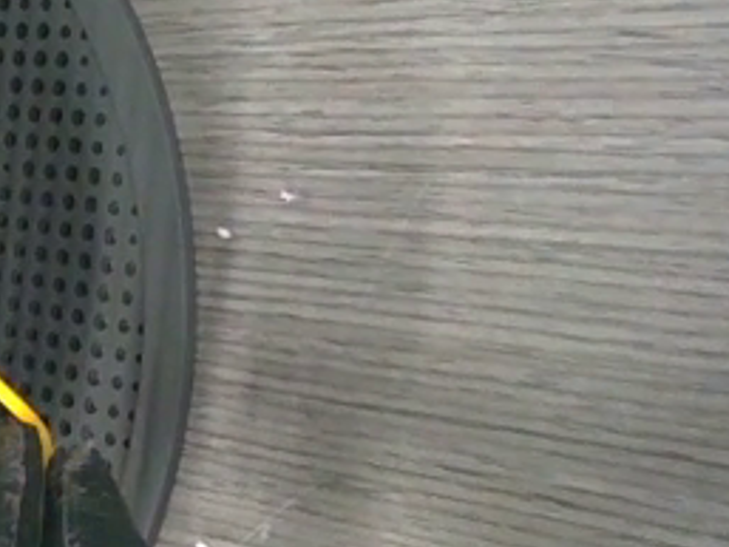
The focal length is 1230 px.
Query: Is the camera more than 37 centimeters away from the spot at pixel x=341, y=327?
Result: No.
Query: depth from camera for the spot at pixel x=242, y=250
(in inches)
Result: 7.4
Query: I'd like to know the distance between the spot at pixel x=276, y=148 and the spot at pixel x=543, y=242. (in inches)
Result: 1.6
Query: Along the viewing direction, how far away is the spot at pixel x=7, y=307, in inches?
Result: 7.6
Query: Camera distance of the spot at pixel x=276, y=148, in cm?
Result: 18.5
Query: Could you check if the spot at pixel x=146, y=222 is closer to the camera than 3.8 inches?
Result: No.
